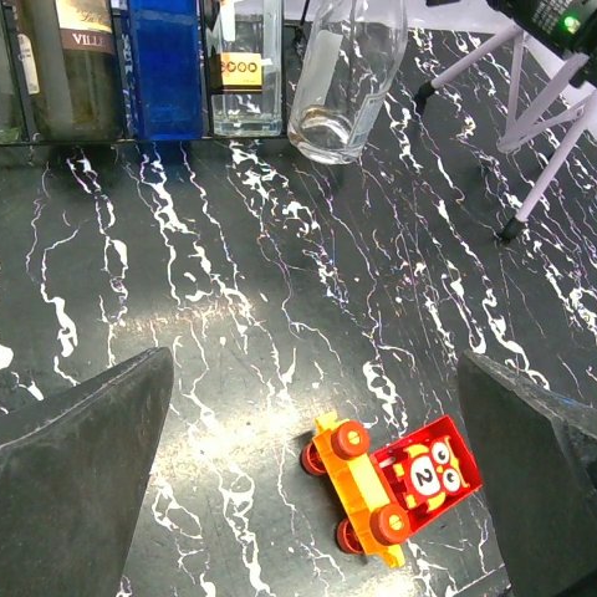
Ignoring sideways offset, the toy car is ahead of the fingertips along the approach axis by 53mm.
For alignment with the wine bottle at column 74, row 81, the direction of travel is left.
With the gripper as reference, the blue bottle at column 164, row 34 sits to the left.
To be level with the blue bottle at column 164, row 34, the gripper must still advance 376mm.
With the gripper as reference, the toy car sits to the right.
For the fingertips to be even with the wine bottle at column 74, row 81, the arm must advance 321mm.
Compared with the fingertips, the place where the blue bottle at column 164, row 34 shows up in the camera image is higher.
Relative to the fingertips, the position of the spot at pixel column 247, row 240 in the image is higher.
